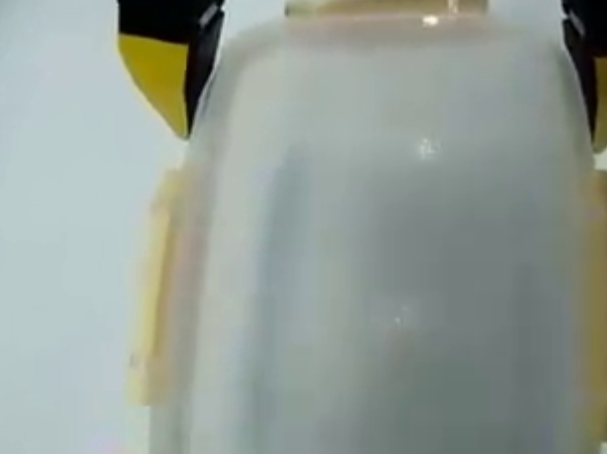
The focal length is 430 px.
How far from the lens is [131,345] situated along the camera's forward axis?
0.19 m

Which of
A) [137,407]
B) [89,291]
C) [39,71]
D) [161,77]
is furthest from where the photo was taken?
[39,71]

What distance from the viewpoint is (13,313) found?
0.22 metres

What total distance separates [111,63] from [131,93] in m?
0.05

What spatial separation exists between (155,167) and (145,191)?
1.4 cm

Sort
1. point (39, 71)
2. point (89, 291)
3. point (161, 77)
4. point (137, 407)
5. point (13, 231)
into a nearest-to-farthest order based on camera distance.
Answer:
1. point (161, 77)
2. point (137, 407)
3. point (89, 291)
4. point (13, 231)
5. point (39, 71)

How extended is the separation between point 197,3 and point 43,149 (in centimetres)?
23.8

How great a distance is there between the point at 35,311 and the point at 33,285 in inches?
0.65

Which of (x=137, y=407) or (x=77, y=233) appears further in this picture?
(x=77, y=233)

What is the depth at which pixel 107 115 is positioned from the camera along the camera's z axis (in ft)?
0.80

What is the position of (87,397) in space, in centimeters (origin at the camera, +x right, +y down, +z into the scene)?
(-11.6, 8.3, 18.8)

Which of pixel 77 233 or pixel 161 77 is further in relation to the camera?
pixel 77 233

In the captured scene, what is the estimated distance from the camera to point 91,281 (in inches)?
8.16

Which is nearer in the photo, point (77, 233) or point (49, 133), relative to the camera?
point (77, 233)

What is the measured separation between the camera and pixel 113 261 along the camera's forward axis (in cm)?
20.6

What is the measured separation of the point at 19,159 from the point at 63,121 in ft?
0.17

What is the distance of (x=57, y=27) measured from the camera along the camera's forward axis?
32.2cm

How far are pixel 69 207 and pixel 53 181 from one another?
32mm

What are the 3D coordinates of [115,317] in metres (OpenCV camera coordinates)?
(-0.096, 0.042, 0.195)

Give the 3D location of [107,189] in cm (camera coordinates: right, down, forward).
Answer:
(-11.2, -2.4, 22.3)

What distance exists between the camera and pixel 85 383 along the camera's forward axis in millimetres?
191

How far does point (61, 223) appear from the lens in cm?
22.9

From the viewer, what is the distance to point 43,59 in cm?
30.8
